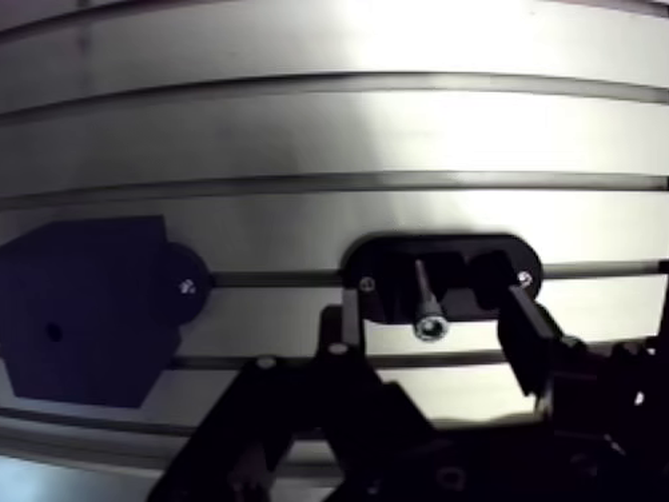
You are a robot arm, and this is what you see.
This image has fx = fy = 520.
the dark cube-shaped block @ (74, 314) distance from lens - 20 cm
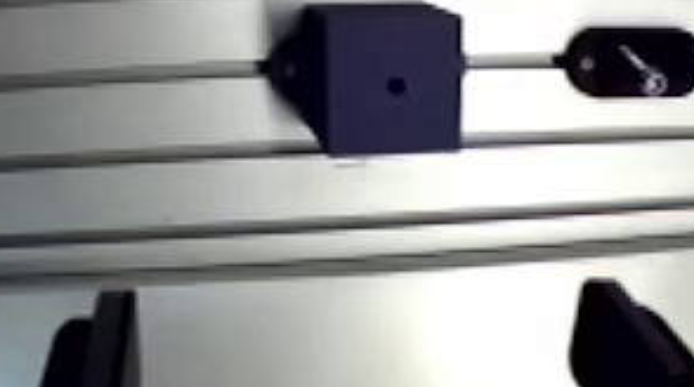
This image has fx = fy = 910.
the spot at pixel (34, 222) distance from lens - 53 cm
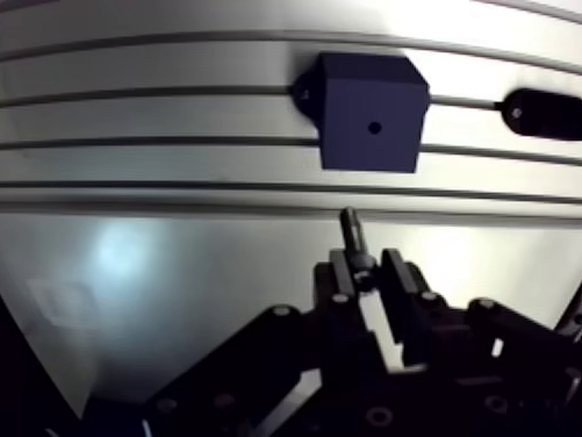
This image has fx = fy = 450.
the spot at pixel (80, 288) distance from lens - 51 cm
